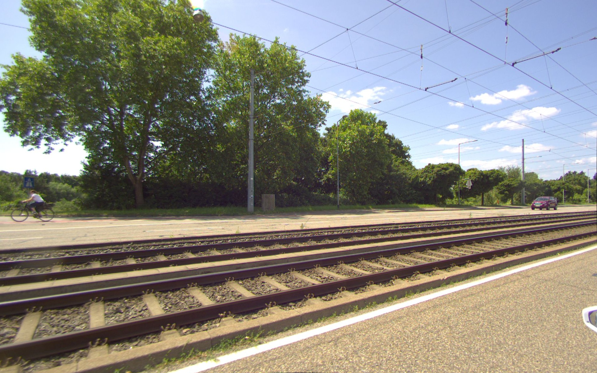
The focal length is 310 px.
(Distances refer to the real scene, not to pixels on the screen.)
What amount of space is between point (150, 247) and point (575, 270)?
385 inches

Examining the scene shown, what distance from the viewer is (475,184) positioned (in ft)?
153

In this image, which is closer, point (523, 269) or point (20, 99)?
point (523, 269)

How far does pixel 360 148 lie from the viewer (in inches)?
1278

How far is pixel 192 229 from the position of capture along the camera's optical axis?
12214mm

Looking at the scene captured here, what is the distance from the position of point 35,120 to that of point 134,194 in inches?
365

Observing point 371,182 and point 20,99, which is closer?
point 20,99

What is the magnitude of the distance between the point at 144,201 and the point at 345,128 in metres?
21.6

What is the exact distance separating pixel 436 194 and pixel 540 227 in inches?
1364

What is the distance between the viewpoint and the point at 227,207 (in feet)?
81.4

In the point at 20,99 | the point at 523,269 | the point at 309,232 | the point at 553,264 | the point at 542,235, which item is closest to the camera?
the point at 523,269

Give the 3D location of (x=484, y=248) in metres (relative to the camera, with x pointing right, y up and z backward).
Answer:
(5.57, -1.74, -9.30)

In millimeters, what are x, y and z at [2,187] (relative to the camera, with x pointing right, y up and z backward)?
(-32256, 102, -33131)

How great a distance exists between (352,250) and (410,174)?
40377 mm

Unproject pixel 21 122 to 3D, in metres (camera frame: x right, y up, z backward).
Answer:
(-22.47, 5.09, -24.61)

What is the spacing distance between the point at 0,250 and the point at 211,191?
23242mm

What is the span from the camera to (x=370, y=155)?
3450 centimetres

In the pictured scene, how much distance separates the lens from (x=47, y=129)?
26.1m

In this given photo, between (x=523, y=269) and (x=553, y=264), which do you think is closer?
(x=523, y=269)

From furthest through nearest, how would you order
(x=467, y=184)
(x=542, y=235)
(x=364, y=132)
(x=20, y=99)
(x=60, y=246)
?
(x=467, y=184) > (x=364, y=132) > (x=20, y=99) > (x=542, y=235) > (x=60, y=246)

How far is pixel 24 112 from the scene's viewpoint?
19.7m

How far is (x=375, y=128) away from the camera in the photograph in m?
34.4

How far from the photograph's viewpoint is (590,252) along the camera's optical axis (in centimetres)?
790
